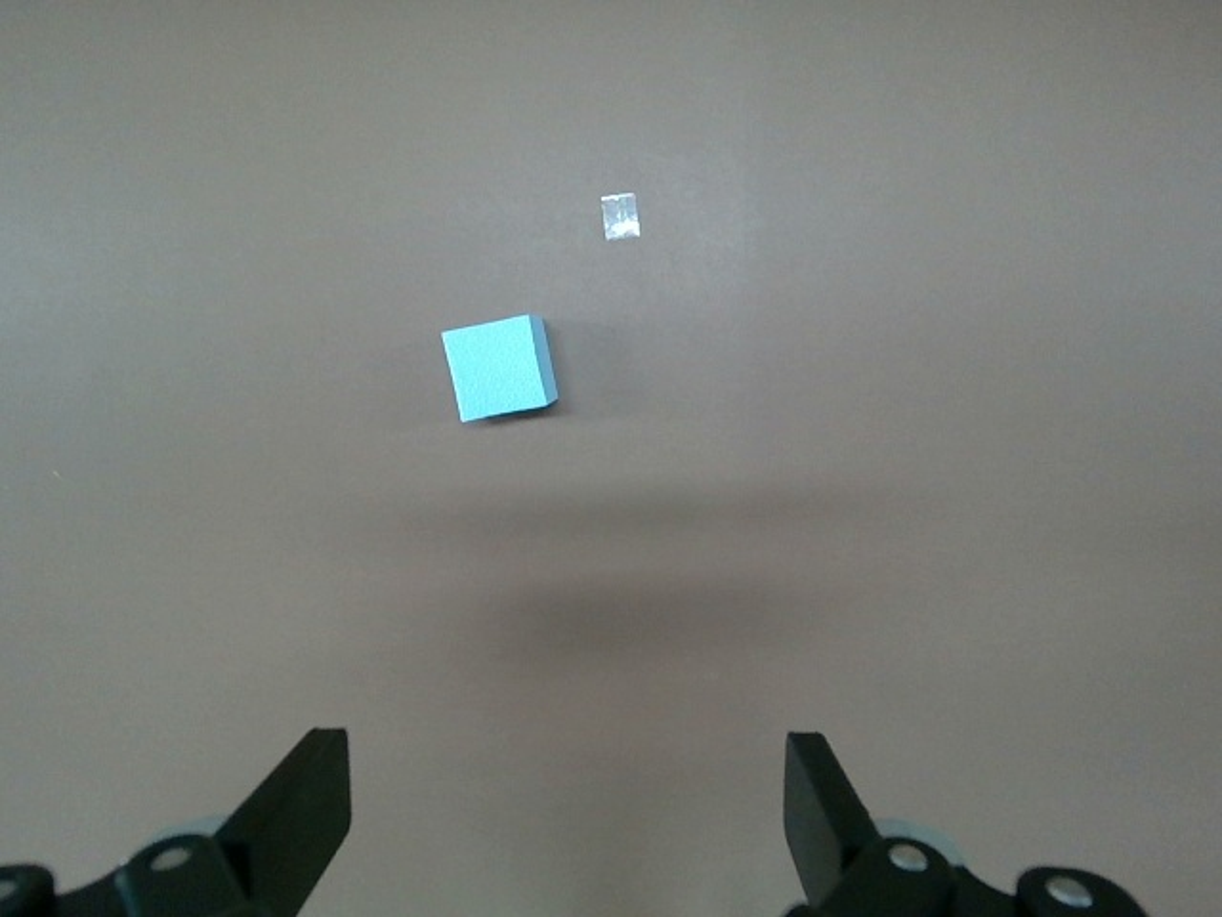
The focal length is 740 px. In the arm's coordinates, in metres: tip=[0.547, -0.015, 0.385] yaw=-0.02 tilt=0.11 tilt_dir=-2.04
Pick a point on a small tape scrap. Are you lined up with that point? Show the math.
Small tape scrap: at (619, 216)
Where the gripper would land: (629, 451)
Offset right in the image ≈ -0.003 m
Offset up in the image ≈ 0.165 m
Image right, in the arm's axes = (cos(yaw), sin(yaw)) = (cos(-0.02), sin(-0.02)) = (1.000, -0.020)
Image up, in the arm's axes = (-sin(yaw), cos(yaw)) = (0.020, 1.000)
Move = offset right × image right + offset up × image up = -0.003 × (1.000, -0.020) + 0.165 × (0.020, 1.000) = (0.000, 0.165) m
New position = tip + move = (0.547, -0.015) + (0.000, 0.165) = (0.547, 0.150) m
Length of the move = √(0.000² + 0.165²) = 0.165 m
Lined up (within 0.02 m)? 0.165 ≥ 0.02, so no
